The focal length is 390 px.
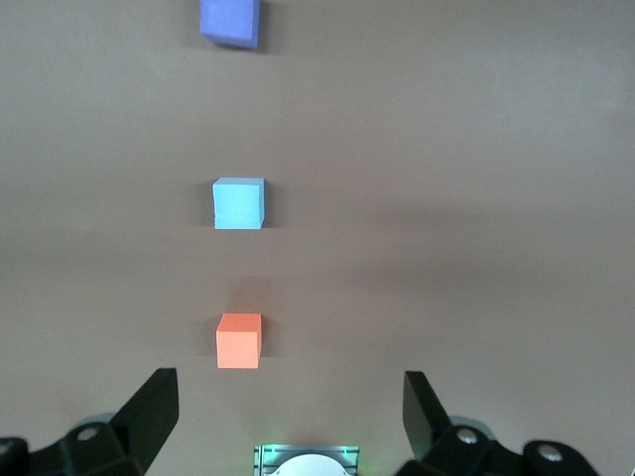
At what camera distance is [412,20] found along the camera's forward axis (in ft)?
1.661

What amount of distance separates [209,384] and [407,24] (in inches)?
24.86

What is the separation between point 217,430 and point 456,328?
1.501 feet

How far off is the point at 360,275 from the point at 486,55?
1.187ft

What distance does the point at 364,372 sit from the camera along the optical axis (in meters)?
0.662

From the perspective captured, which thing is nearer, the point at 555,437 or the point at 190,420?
the point at 190,420

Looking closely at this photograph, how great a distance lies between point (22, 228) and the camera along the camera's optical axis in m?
0.556

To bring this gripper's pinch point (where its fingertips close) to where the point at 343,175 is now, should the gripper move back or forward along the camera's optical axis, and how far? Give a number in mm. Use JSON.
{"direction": "forward", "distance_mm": 398}

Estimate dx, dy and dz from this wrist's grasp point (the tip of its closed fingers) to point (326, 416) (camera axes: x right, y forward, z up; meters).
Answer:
(0.023, 0.521, -0.258)

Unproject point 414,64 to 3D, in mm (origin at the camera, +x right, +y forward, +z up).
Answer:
(129, 523, 239)

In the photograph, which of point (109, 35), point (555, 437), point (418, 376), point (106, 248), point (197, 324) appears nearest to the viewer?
point (418, 376)

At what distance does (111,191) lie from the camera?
549mm

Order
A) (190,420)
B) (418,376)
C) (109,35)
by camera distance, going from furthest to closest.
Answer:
1. (190,420)
2. (109,35)
3. (418,376)

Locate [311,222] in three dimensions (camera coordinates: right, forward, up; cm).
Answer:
(-1.4, 58.0, 2.5)

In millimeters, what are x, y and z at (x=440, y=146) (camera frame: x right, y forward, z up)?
(174, 557, 136)

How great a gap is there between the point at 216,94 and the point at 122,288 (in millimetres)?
327

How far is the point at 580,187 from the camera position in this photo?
1.926 ft

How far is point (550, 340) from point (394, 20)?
0.580m

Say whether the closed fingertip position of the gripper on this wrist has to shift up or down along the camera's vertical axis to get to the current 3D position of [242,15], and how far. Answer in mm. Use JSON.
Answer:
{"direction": "up", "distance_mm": 320}

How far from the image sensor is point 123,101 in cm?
51.5

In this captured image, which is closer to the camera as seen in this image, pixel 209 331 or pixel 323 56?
pixel 323 56

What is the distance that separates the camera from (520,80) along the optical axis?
0.536 metres

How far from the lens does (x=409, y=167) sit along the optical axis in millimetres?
564

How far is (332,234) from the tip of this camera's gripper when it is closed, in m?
0.430

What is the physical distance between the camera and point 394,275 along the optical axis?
612mm

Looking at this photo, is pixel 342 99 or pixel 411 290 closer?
pixel 342 99

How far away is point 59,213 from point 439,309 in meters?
0.603
